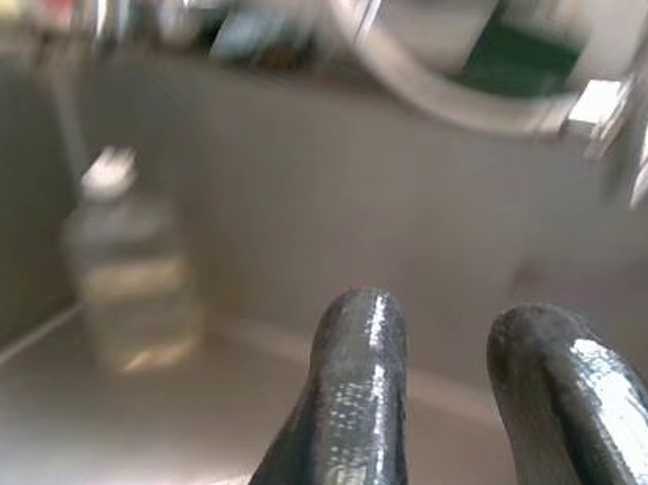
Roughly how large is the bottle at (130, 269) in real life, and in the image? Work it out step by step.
Physical span ≈ 16.6 cm
Edge pixels: (97, 161), (161, 366)
Apparent span = √((161 - 97)² + (366 - 161)²) = 215 px
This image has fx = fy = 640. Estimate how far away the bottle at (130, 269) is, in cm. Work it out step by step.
Distance = focal length × physical span / apparent span = 640 × 16.6 / 215 = 49.4 cm
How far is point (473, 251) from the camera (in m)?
0.417
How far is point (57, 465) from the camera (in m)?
0.435
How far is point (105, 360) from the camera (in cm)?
51.5
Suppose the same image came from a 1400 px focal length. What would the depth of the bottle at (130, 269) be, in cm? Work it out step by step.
Distance = focal length × physical span / apparent span = 1400 × 16.6 / 215 = 108.1 cm
